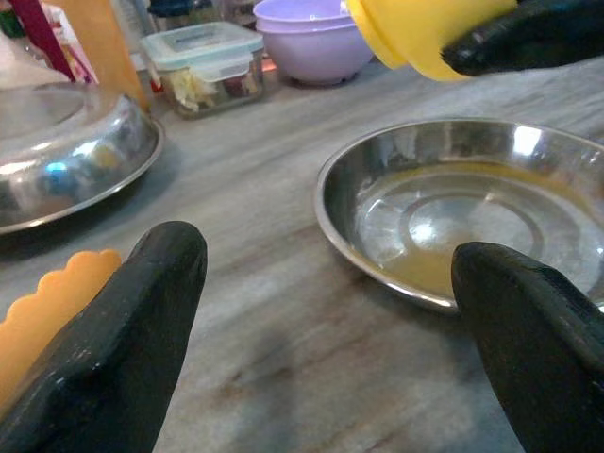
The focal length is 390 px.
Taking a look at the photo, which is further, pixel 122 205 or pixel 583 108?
pixel 583 108

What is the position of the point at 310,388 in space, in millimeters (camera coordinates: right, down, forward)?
(1, 63, 146)

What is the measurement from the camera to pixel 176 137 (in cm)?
35.2

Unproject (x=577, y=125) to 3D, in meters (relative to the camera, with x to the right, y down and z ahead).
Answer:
(0.202, -0.074, 0.288)

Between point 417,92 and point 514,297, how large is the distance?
1.110 ft

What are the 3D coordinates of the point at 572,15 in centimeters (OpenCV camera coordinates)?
(8.6, -6.8, 12.6)

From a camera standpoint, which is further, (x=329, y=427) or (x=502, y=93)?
(x=502, y=93)

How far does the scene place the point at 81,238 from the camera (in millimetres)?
240

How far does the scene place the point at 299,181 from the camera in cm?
26.6

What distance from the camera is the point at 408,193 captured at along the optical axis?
225 mm

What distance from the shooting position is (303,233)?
8.62 inches

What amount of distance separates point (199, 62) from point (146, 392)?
34.1 centimetres

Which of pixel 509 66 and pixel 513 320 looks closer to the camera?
pixel 513 320

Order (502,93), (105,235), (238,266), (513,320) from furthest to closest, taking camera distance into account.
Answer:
(502,93), (105,235), (238,266), (513,320)

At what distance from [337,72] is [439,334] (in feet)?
1.037

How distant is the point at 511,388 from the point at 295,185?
0.658 feet

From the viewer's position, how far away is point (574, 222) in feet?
0.634

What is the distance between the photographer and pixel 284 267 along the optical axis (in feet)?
0.654

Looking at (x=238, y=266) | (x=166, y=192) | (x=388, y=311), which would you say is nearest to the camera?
(x=388, y=311)

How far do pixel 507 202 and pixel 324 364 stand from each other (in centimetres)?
13.9

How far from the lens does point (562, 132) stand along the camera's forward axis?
0.213 m

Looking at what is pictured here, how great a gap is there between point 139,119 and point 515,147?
10.00 inches

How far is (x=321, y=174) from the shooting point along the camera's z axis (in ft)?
0.691
